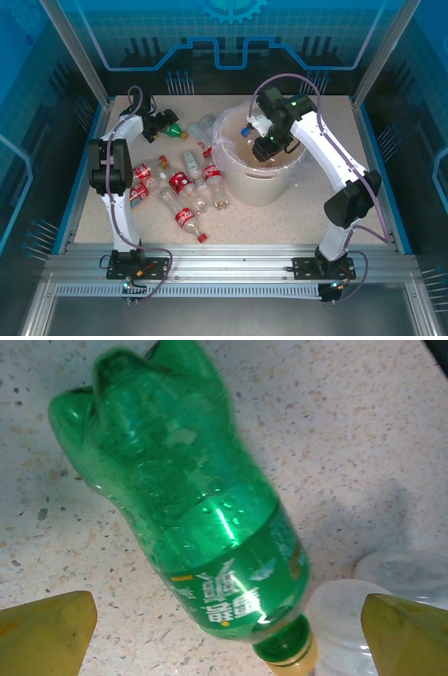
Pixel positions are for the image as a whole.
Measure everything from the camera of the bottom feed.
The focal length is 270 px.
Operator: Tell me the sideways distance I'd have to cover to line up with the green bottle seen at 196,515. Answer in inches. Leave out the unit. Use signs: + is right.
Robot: -0.4
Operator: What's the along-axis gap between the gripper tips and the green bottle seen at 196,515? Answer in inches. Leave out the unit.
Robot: 0.4
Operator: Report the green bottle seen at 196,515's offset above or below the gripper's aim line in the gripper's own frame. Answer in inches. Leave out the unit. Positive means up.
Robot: 1.2
